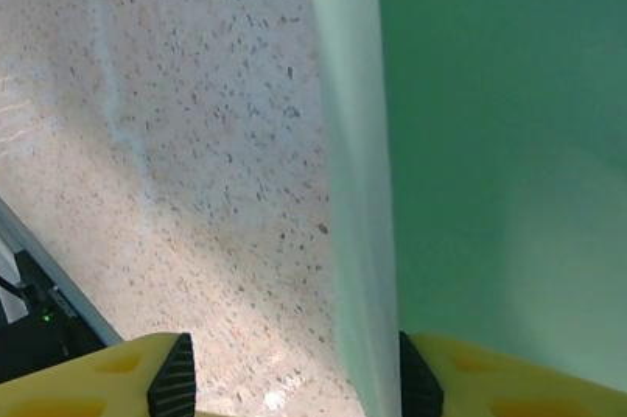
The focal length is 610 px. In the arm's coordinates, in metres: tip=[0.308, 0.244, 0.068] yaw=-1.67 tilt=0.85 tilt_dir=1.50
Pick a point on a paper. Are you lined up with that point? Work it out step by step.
Paper: at (347, 145)
Where the gripper would land if lowered straight down: (508, 208)
Offset right in the image ≈ -0.046 m
Offset up in the image ≈ -0.004 m
Image right, in the arm's axes = (cos(yaw), sin(yaw)) = (cos(-1.67), sin(-1.67)) = (-0.099, -0.995)
Image up, in the arm's axes = (-sin(yaw), cos(yaw)) = (0.995, -0.099)
Move = offset right · image right + offset up · image up = -0.046 · (-0.099, -0.995) + (-0.004) · (0.995, -0.099) = (0.001, 0.046) m
Target = tip + move = (0.308, 0.244) + (0.001, 0.046) = (0.309, 0.290) m
Distance to move = √(0.001² + 0.046²) = 0.046 m
Lined up (within 0.02 m)? 0.046 ≥ 0.02, so no
